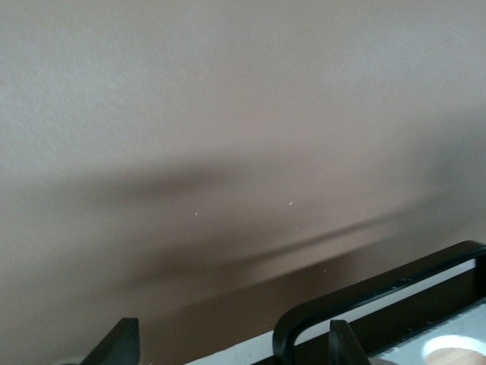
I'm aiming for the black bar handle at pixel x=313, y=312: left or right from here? Easy: right.
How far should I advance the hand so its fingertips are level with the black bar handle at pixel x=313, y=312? About 0.020 m, forward only.
